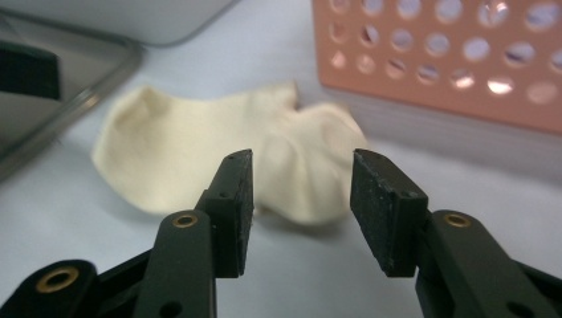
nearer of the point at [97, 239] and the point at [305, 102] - the point at [97, 239]
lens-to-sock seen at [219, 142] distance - 135 mm
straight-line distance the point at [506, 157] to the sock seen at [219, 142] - 130 mm
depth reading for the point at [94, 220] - 138 mm
